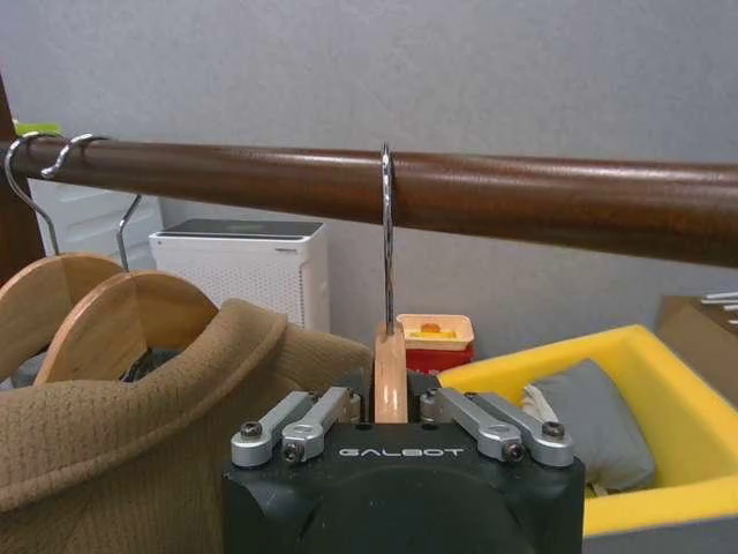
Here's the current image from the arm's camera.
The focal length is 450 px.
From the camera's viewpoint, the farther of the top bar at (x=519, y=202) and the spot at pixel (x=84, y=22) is the spot at pixel (x=84, y=22).
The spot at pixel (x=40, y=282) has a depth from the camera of 0.27 metres.
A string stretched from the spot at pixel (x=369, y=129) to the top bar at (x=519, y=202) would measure 1.34 metres.
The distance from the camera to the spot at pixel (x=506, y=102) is 1.29 metres.
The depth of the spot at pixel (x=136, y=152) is 0.20 metres.
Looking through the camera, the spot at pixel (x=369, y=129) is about 1.39 metres away.
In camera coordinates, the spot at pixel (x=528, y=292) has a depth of 1.43 metres.
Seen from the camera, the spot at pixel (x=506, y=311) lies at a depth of 1.46 metres.
